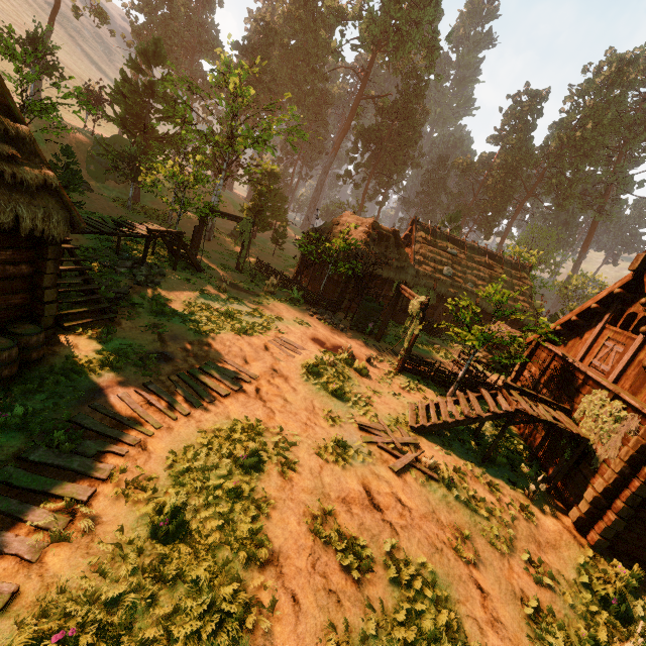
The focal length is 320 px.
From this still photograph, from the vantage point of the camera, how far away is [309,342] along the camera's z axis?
14852mm

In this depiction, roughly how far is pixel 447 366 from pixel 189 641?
17.6 meters

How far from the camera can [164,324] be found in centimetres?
1133

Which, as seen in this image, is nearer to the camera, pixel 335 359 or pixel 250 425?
pixel 250 425

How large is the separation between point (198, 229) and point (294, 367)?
12.2m

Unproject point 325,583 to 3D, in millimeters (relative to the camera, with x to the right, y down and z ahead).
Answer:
(44, 4557, 5641)

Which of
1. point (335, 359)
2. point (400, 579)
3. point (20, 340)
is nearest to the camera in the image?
point (400, 579)

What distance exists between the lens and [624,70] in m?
49.2

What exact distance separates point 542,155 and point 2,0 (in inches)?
4178

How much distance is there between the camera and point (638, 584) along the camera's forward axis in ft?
26.7

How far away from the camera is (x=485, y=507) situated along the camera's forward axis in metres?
8.65

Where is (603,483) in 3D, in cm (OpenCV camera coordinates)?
(747, 429, 861)

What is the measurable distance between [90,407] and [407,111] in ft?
198

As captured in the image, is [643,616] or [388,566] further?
[643,616]

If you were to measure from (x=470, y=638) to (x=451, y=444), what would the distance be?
17.9 feet

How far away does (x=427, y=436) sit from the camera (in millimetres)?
10781

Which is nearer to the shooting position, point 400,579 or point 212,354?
point 400,579

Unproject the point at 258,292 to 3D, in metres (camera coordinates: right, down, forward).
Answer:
(-3.93, -1.89, 19.78)

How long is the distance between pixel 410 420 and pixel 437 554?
4.28m

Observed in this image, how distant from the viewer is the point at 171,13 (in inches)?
1770

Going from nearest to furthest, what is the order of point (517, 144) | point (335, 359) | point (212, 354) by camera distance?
point (212, 354), point (335, 359), point (517, 144)

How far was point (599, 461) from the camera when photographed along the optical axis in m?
9.35

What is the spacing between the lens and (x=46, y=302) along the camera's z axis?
8008mm
